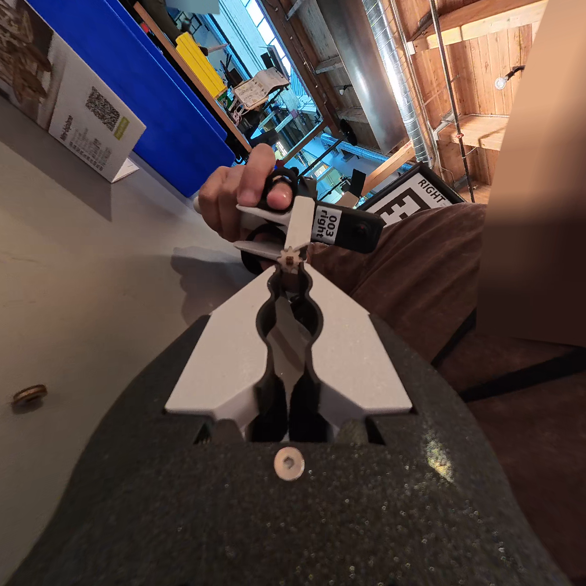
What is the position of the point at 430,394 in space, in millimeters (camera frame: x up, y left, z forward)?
(-28, -38, 68)

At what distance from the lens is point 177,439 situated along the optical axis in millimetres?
57

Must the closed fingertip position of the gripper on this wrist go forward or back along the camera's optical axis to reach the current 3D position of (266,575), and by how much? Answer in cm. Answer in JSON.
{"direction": "back", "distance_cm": 11.5}

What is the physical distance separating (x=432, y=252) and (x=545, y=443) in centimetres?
24.1

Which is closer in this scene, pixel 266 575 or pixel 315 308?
pixel 266 575

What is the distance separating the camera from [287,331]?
0.39m

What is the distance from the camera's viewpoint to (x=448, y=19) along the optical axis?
8.895 ft

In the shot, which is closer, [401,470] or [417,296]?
[401,470]

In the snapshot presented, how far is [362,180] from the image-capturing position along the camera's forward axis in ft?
7.84

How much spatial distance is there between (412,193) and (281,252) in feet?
2.39

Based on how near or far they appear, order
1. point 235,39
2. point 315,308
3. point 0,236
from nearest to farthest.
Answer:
point 315,308
point 0,236
point 235,39

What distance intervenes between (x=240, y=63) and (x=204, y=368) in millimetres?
6722

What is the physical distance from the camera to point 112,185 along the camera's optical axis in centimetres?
24.6

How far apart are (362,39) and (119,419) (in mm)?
4814

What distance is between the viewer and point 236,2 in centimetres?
462.5

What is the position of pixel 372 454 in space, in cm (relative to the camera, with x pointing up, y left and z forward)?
(-3.4, -1.6, 5.1)

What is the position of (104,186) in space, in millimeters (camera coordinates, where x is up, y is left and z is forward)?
(102, 180, 235)

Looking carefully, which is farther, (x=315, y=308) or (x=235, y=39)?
(x=235, y=39)

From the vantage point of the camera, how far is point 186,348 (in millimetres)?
81

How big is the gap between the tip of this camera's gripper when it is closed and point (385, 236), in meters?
0.32

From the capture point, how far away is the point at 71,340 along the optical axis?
0.421ft

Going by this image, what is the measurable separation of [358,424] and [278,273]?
3.14 inches

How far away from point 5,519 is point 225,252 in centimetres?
33.2

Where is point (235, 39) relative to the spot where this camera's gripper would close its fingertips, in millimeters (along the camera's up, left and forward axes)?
(4911, 1117, 4619)

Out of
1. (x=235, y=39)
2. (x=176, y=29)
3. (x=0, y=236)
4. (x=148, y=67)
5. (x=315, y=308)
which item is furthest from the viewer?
(x=235, y=39)

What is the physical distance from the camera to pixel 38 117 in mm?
205

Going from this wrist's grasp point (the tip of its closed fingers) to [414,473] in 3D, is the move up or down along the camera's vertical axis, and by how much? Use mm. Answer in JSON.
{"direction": "down", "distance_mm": 50}
